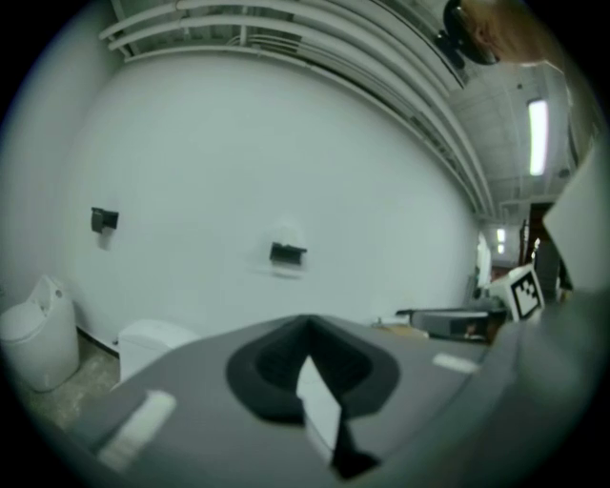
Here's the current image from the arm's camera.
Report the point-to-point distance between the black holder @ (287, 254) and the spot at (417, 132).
1741 millimetres
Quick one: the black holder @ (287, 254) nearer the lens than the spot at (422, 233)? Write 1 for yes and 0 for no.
1
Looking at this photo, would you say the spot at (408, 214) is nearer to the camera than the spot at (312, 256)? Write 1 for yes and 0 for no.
0
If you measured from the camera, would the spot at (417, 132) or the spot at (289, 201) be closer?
the spot at (289, 201)
